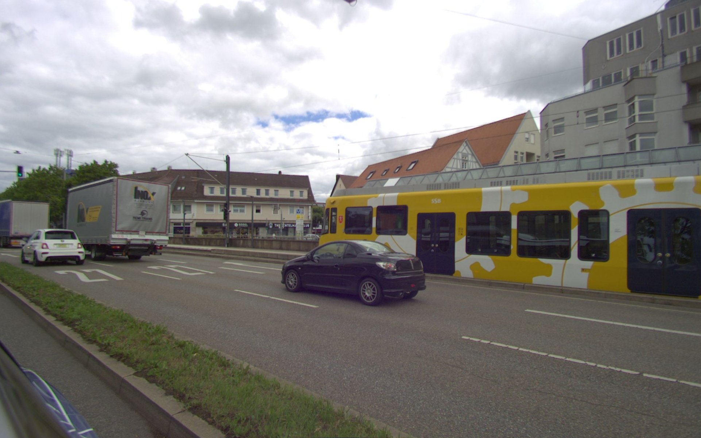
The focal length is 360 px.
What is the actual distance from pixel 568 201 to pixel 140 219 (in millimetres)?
16682

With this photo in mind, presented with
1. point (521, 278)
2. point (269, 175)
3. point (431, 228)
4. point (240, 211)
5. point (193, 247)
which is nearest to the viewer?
point (521, 278)

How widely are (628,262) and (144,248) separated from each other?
18.7 metres

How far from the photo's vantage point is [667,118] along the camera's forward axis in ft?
89.2

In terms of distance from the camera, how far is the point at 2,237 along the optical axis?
30.4 meters

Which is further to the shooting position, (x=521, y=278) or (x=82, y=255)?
(x=82, y=255)

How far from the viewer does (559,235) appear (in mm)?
11169

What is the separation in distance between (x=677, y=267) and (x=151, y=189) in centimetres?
1902

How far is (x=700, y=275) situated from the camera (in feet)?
30.4

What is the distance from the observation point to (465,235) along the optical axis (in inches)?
510

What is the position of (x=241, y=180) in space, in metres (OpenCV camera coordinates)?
(-19.76, -6.85, 65.61)

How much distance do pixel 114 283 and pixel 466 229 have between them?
1116 cm

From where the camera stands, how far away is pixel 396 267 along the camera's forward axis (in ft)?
23.8

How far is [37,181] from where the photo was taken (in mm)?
65294

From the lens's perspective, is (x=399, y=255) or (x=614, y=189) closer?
(x=399, y=255)

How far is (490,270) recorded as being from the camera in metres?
12.4

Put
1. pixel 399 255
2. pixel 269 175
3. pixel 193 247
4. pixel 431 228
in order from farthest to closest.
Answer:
1. pixel 269 175
2. pixel 193 247
3. pixel 431 228
4. pixel 399 255

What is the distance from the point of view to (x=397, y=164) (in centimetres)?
4860

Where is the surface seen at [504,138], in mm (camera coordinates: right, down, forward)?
(20347, -10406, 48542)

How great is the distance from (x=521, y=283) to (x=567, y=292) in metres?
1.23

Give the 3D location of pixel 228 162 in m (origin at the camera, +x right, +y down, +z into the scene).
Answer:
(-10.32, -4.68, 30.55)

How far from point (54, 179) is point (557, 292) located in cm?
8722

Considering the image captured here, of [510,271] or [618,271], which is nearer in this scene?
[618,271]
